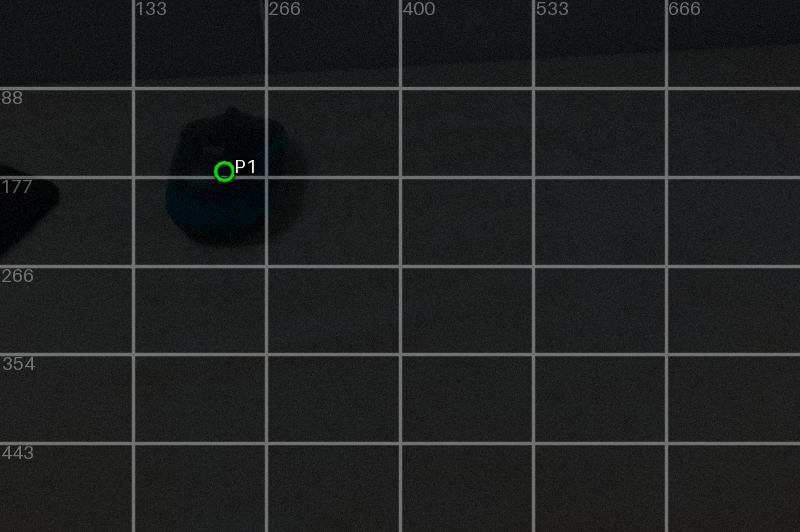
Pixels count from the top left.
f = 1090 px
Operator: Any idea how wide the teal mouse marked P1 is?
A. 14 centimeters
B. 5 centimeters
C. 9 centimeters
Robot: B
